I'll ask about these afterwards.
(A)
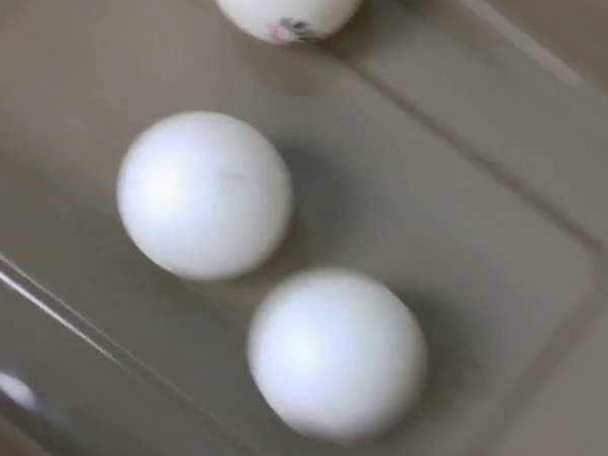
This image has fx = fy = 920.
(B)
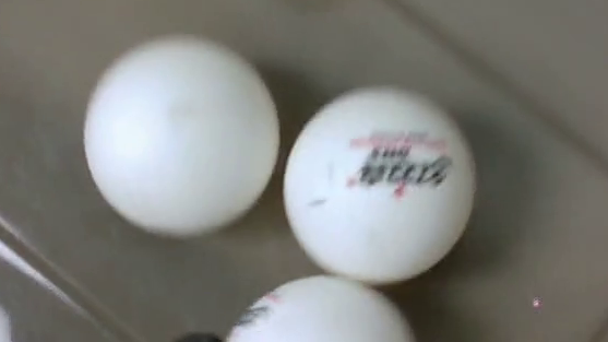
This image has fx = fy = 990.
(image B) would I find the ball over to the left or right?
Left.
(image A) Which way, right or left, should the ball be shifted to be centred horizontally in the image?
Right.
